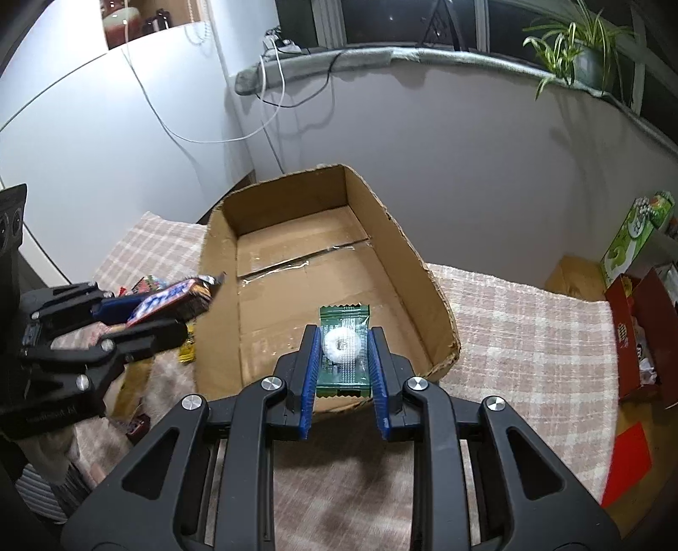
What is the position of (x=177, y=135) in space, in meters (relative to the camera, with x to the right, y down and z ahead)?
(-0.381, -0.309, 0.465)

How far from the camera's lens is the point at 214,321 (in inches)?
7.72

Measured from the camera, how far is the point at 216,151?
0.61 m

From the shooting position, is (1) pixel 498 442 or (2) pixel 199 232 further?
(2) pixel 199 232

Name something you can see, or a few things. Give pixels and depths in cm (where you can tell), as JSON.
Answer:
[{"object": "bar", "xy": [169, 300], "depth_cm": 11.9}, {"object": "red box", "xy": [644, 339]}]

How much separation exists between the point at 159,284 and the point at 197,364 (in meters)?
0.19

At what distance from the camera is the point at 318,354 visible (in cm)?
10.2

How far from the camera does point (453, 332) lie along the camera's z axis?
0.14 m

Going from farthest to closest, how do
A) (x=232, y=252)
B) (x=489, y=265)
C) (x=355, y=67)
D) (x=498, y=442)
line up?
1. (x=489, y=265)
2. (x=355, y=67)
3. (x=232, y=252)
4. (x=498, y=442)

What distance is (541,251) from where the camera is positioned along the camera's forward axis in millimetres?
555

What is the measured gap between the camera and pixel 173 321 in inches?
4.57

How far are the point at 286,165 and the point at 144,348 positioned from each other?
69.9 centimetres

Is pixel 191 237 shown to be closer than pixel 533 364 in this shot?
No

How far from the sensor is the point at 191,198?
0.57 m

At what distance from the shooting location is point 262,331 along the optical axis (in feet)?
0.75

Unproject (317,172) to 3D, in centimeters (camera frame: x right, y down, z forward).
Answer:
(-2.8, -11.4, 29.9)

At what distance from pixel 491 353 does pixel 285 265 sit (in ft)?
0.72

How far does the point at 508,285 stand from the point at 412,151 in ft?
1.37
